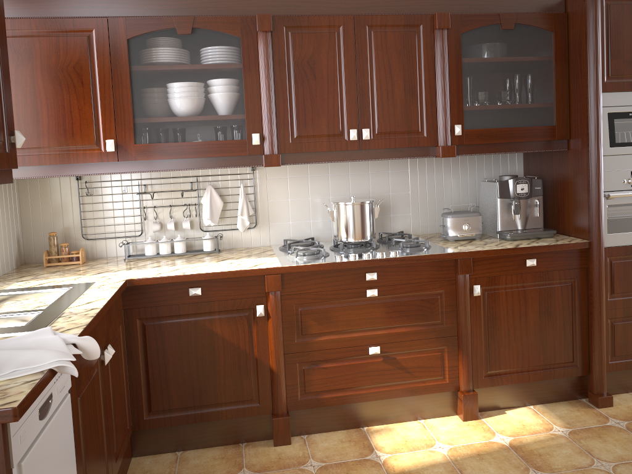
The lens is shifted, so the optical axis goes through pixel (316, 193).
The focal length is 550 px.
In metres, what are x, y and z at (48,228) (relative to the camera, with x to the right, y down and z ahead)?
(-1.39, 0.18, 2.83)

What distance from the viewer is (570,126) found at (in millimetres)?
2763

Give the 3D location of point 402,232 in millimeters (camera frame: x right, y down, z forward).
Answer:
(477, 220, 3023)

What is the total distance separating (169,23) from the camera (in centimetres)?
242

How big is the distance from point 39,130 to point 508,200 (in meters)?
2.27

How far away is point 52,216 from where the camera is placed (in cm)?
283

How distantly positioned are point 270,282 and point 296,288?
0.13m

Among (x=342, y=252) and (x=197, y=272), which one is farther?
(x=342, y=252)

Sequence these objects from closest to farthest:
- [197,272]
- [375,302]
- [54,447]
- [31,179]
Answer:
1. [54,447]
2. [197,272]
3. [375,302]
4. [31,179]

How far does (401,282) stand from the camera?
8.34 ft

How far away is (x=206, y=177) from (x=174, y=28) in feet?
2.71

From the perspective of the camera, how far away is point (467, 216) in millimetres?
2821

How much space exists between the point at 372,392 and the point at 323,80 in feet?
4.84

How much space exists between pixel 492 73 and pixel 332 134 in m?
0.85

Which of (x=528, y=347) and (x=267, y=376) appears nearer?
(x=267, y=376)

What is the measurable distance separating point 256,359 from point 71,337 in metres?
1.12

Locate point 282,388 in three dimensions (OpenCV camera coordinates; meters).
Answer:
(-0.15, 0.88, 2.46)

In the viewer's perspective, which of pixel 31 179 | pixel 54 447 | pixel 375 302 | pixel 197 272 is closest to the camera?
pixel 54 447

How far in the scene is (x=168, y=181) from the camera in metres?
2.91

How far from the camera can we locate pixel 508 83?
2.70 metres

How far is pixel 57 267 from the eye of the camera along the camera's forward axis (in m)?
2.67

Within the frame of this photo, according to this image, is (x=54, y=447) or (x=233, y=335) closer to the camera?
(x=54, y=447)

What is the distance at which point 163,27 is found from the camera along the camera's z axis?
2.42 metres
